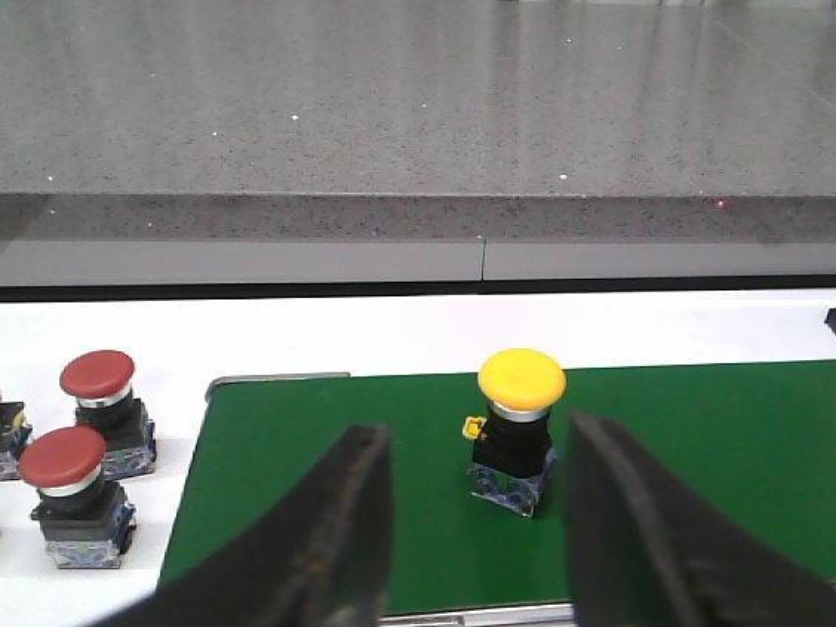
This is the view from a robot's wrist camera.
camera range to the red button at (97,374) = 40.9 cm.
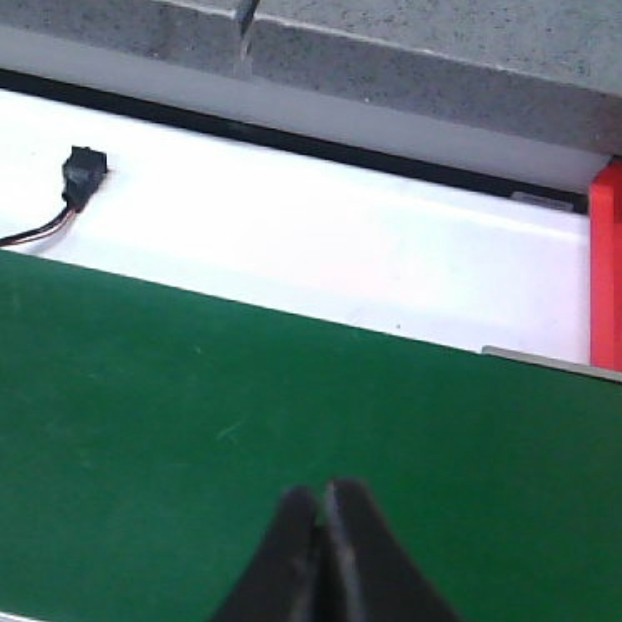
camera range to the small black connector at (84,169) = 47.9 cm.
